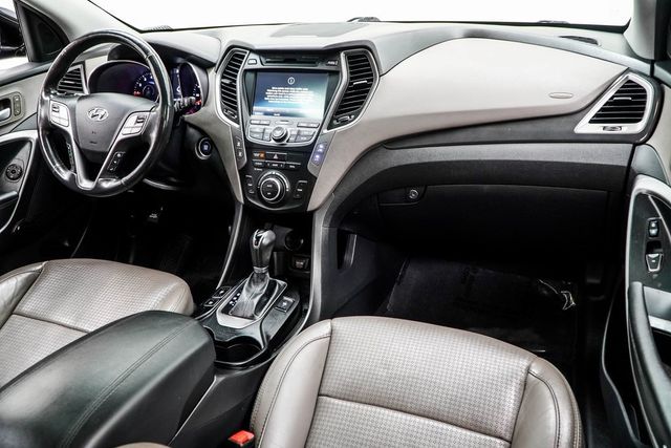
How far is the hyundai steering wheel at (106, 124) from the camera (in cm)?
114.9
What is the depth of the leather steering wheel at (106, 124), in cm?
114.9
